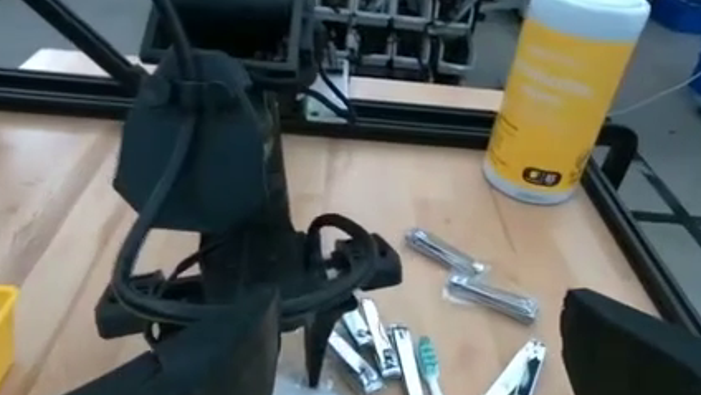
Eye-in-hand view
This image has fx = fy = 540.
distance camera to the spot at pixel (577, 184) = 0.626 m
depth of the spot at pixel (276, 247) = 0.271 m
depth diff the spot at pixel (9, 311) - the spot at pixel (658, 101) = -2.809 m
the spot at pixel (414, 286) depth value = 0.462 m
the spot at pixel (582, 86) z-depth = 0.501 m
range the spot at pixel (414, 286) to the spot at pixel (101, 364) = 0.249 m
